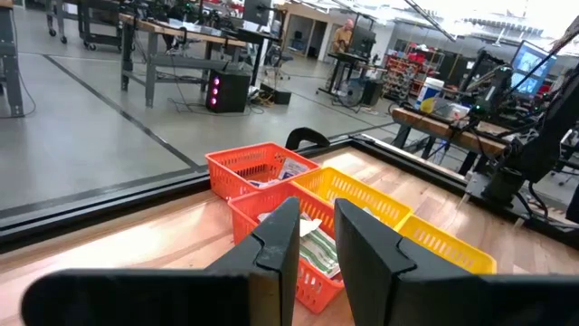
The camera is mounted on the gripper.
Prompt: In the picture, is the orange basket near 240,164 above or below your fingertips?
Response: above

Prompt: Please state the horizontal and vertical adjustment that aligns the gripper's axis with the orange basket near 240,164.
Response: left by 0.097 m, down by 0.109 m

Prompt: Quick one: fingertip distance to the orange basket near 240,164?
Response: 0.388 m

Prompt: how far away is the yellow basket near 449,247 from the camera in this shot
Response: 0.381 m

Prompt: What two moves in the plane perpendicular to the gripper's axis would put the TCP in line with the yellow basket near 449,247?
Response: right by 0.195 m, down by 0.176 m

